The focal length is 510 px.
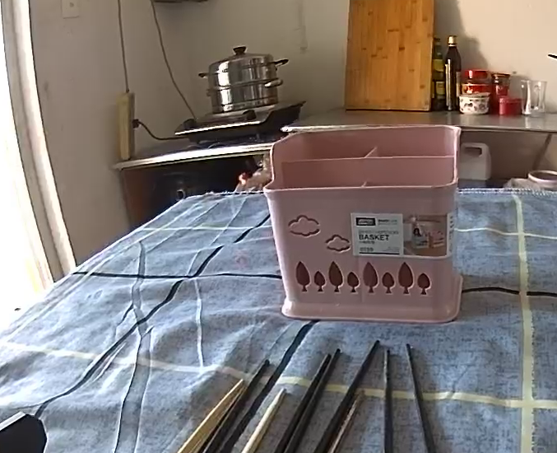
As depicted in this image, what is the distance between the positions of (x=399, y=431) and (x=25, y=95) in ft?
5.213

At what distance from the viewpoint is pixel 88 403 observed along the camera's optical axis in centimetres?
33.9

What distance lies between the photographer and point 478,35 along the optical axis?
5.195 feet

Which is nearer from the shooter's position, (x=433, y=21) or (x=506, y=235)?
(x=506, y=235)

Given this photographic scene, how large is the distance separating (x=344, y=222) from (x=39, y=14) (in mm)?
1495

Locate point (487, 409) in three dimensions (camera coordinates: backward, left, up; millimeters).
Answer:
(-262, -120, -105)

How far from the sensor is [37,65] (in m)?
1.428

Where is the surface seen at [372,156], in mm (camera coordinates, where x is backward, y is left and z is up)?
(-434, -79, 61)

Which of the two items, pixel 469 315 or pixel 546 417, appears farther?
pixel 469 315

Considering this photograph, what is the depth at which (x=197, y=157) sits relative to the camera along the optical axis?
1586 millimetres

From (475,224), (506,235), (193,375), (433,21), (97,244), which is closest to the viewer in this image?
(193,375)

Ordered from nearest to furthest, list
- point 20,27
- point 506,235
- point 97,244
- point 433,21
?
point 506,235
point 20,27
point 433,21
point 97,244

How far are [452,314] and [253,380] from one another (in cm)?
16.4

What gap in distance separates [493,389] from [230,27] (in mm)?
1927

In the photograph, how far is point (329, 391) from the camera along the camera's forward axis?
1.024 ft

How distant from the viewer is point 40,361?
1.390 feet

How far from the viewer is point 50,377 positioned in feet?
1.290

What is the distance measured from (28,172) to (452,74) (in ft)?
4.678

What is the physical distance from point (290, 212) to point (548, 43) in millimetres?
1535

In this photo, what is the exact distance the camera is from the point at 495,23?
154.6 centimetres

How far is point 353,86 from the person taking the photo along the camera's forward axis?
1.772 meters

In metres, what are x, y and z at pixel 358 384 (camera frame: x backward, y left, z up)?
(-0.313, -0.051, -0.101)

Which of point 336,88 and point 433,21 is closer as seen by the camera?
point 433,21
